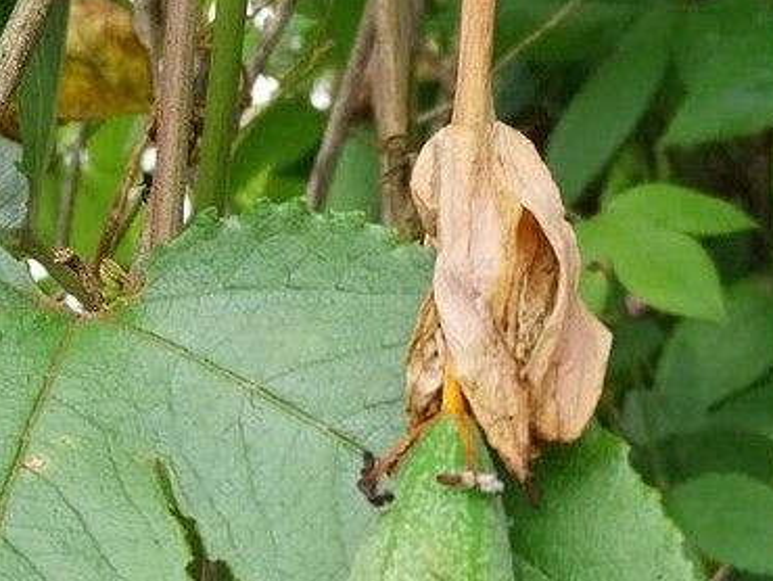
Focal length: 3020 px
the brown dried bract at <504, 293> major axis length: 5 centimeters
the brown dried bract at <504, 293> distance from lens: 44 centimeters
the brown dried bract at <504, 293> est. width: 2 centimeters
